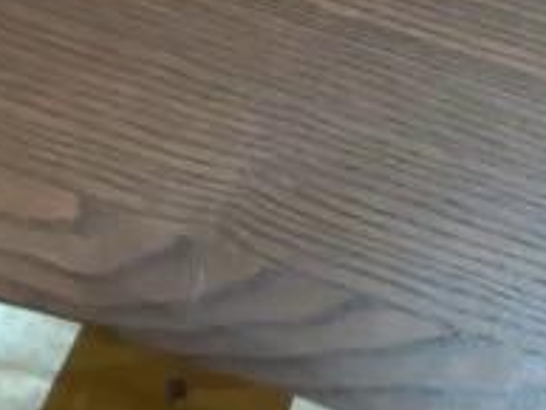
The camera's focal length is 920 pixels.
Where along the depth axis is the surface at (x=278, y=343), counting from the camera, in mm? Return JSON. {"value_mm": 298}
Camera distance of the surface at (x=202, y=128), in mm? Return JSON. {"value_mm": 317}
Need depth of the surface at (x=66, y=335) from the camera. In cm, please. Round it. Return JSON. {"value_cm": 28}
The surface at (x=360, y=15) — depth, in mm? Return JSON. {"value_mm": 321}
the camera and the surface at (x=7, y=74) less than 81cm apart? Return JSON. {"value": true}
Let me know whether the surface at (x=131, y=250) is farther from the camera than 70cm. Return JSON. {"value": false}
